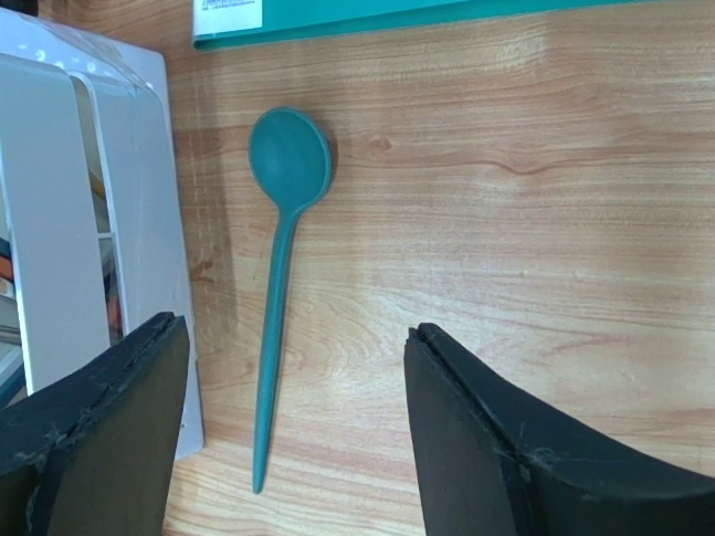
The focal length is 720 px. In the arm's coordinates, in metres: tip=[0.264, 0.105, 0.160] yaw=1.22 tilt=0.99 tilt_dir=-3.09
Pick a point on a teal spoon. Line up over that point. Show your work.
Teal spoon: at (292, 166)
Going straight down, the gripper lands at: (492, 286)
Gap right in the picture ≈ -0.083 m
Gap up in the picture ≈ 0.050 m
Picture right, in the arm's axes = (cos(yaw), sin(yaw)) = (cos(1.22), sin(1.22)) = (0.344, 0.939)
Picture up, in the arm's axes = (-sin(yaw), cos(yaw)) = (-0.939, 0.344)
Move = gap right * picture right + gap up * picture up = -0.083 * (0.344, 0.939) + 0.050 * (-0.939, 0.344) = (-0.076, -0.061) m
Target = tip + move = (0.264, 0.105) + (-0.076, -0.061) = (0.188, 0.044) m
Distance to move = sqrt((-0.076)^2 + (-0.061)^2) = 0.097 m
Lined up already (within 0.02 m)? 0.097 >= 0.02, so no
